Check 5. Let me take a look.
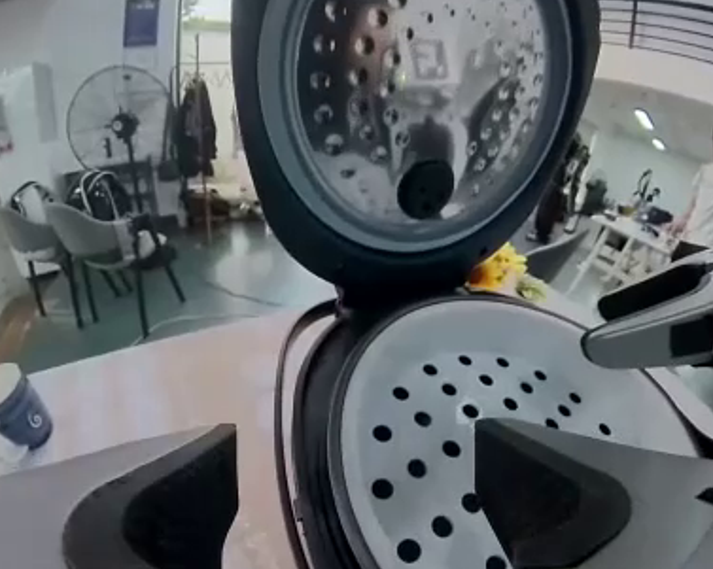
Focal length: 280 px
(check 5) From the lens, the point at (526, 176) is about 8 inches away.
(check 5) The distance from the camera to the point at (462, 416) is 7 inches.
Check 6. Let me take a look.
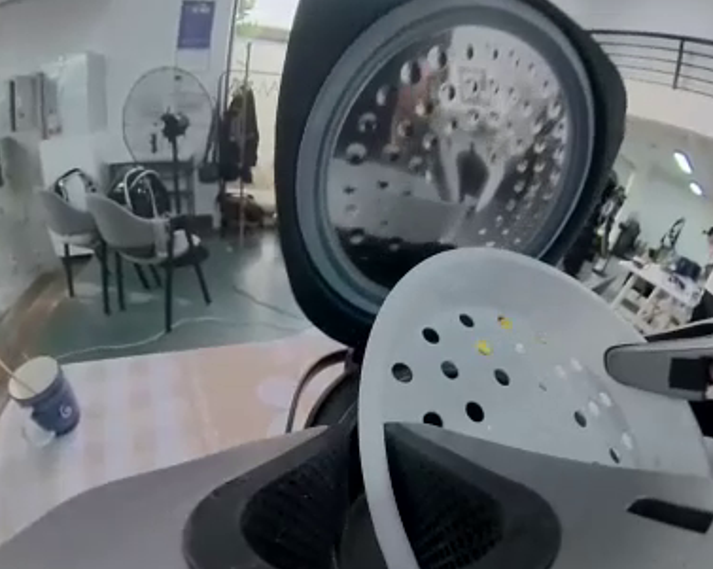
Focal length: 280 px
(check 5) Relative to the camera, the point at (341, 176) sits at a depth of 6 inches.
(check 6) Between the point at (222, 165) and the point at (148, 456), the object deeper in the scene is the point at (222, 165).
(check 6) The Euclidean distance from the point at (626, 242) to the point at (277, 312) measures 252 inches.
